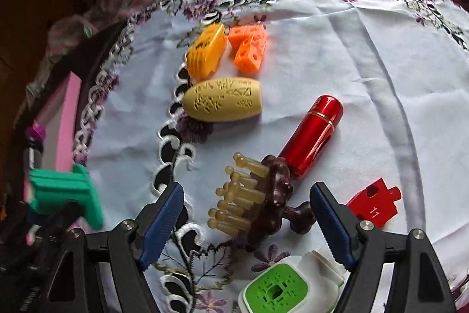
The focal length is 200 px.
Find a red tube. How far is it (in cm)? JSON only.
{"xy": [315, 130], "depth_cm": 14.2}
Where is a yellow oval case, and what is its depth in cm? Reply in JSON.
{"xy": [227, 98], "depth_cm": 16.9}
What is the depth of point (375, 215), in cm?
11.1
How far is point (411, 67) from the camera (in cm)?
16.6
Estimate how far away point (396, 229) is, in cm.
11.1
